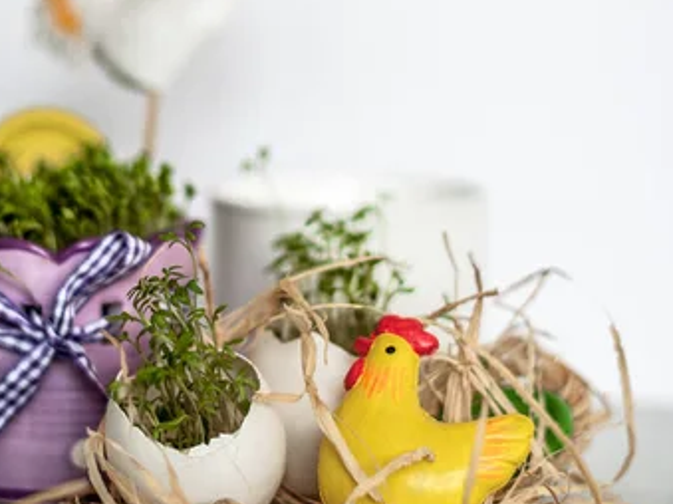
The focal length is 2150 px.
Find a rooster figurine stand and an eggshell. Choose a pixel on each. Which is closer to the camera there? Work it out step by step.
Rooster figurine stand: pixel (153, 8), depth ~ 70.3 cm
Eggshell: pixel (209, 461), depth ~ 51.5 cm
Compare the depths: 51.5 < 70.3
Closer to the camera: eggshell
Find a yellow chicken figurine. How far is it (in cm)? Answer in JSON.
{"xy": [409, 429], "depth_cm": 51.2}
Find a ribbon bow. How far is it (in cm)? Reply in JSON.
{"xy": [28, 340], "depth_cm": 56.5}
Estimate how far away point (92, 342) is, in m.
0.567
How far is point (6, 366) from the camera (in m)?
0.571
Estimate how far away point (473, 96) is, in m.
0.852
